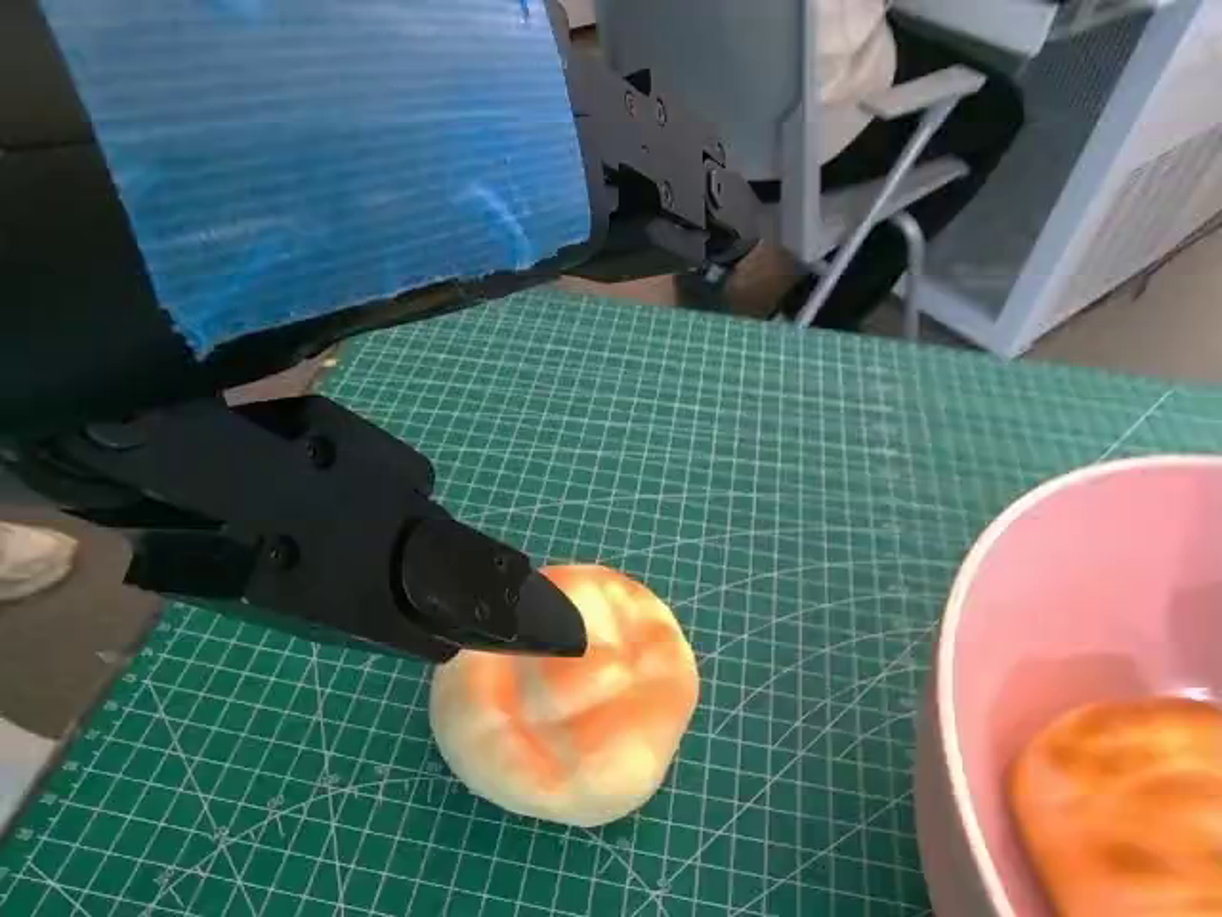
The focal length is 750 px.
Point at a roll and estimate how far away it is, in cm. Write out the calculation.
Position in the image: (569, 696)
Endpoints: (477, 794), (671, 613)
Size in pixels = sqrt((671 - 477)**2 + (794 - 613)**2) = 265 px
Physical size ~ 7.4 cm
Distance from the camera = focal length * physical size / size in pixels = 750 * 7.4 / 265 = 20.9 cm
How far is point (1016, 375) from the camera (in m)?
0.370
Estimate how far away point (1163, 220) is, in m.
1.345
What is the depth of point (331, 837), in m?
0.215
